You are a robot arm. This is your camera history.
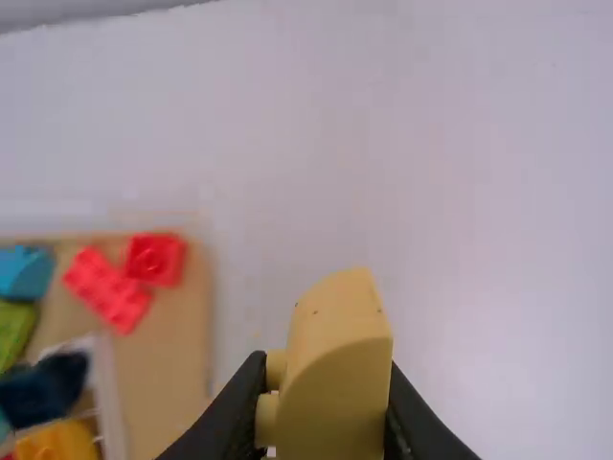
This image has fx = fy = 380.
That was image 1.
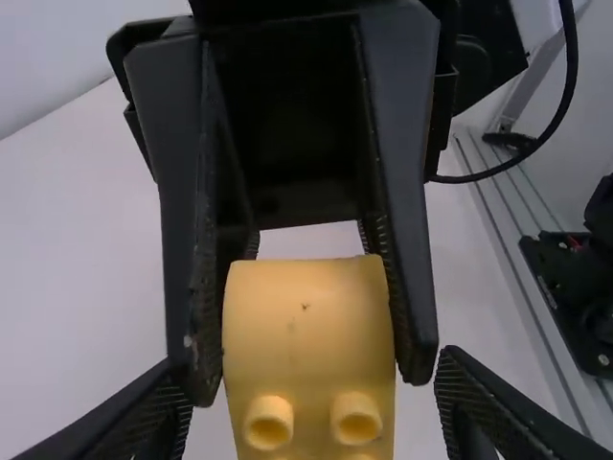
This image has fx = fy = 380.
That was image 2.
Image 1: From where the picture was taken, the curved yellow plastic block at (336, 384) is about 2.7 inches away.
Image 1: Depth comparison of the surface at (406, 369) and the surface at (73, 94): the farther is the surface at (73, 94).
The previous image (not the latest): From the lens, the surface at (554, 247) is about 9.0 inches away.
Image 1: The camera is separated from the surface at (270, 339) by 9.5 inches.
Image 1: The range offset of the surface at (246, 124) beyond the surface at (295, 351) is 8.0 inches.
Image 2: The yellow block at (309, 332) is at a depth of 2.8 inches.
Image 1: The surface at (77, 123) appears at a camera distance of 11.9 inches.
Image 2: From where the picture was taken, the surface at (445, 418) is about 3.5 inches away.
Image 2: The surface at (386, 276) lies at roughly 2.9 inches from the camera.
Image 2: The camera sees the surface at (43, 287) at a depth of 12.7 inches.
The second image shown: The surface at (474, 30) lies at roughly 7.1 inches from the camera.
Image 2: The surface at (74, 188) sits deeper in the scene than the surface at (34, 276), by 3.8 inches.
